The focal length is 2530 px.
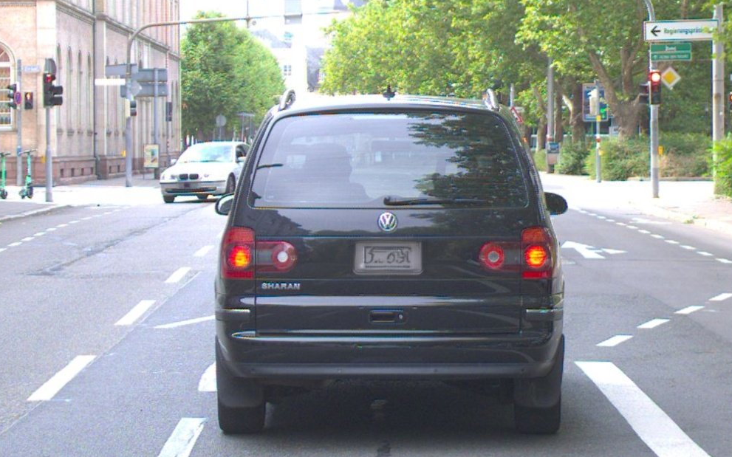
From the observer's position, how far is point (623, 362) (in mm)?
17223

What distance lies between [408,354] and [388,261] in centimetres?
44

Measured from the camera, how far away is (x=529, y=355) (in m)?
11.9

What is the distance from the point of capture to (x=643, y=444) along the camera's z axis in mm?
12702

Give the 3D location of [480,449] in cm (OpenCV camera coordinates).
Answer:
(56, 107, 1236)

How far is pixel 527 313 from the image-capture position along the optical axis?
11962 mm

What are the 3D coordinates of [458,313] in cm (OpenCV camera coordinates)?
(43, 40, 1193)

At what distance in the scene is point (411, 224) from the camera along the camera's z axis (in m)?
11.9

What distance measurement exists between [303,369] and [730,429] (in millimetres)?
2612

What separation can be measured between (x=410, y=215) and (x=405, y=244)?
0.47 ft

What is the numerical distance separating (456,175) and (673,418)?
98.0 inches

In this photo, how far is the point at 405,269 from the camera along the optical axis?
1194 centimetres

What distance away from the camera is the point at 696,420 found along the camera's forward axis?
45.3 ft

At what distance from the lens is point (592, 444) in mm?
12656

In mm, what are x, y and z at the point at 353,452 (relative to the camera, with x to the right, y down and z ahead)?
(-60, 1075, 12281)

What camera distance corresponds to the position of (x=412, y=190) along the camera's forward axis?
1200 centimetres
